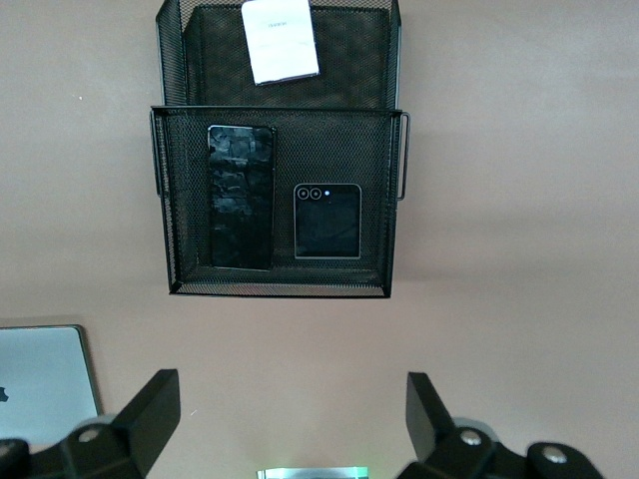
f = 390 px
**Question:** i need the depth for the long phone at x=241, y=196
Measure in cm. Number only.
**Answer:** 41.4

**Question:** Find the depth of the lavender phone at x=281, y=41. Measure in cm. Number only.
**Answer:** 42.5

**Question:** What's the 3D distance the lavender phone at x=281, y=41 to the small black phone at x=326, y=222 (cm)? Number only.
**Answer:** 20.7

**Question:** How far is the small black phone at x=326, y=222 from where the picture was taken (cm)? Number only.
**Answer:** 42.1

**Question:** Report the depth value at the tray at x=281, y=288. Measure in cm. Number only.
**Answer:** 43.7

**Question:** Camera distance of point x=366, y=376 (cm)? Number only.
**Answer:** 62.8

**Question:** In this photo, does point x=233, y=407 lie less than 200 cm from the point the shot was taken from? Return a boolean.
**Answer:** true

